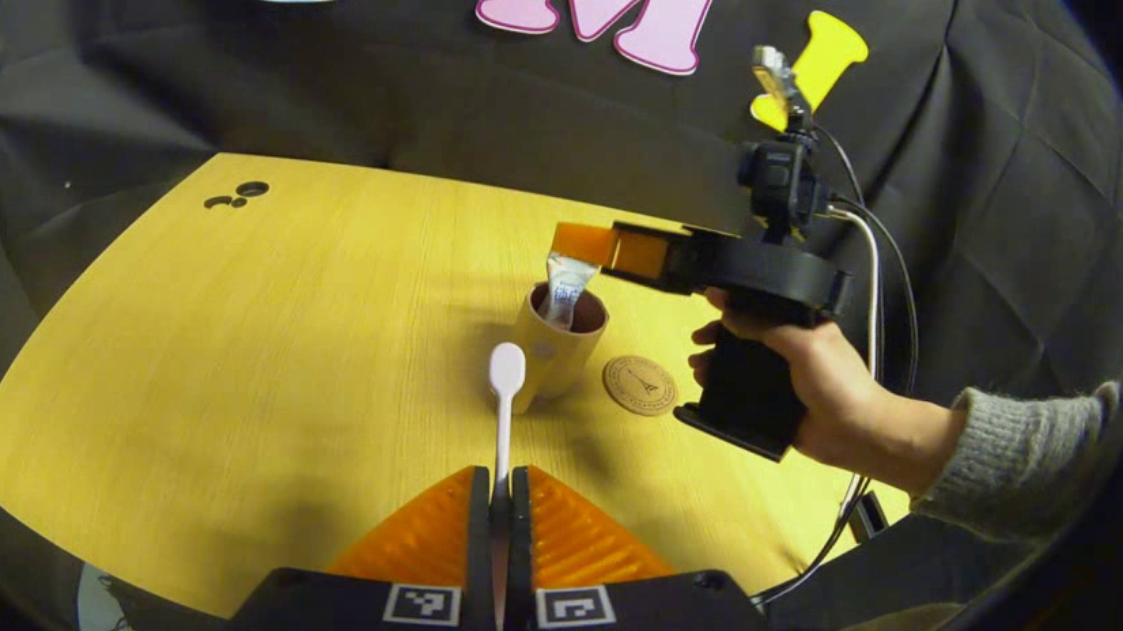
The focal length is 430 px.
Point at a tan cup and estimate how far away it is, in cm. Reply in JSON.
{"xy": [558, 348], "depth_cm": 34.6}
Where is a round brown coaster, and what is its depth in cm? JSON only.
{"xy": [636, 382], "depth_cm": 44.5}
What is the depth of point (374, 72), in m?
0.56
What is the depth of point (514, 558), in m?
0.08
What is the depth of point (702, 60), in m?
0.56
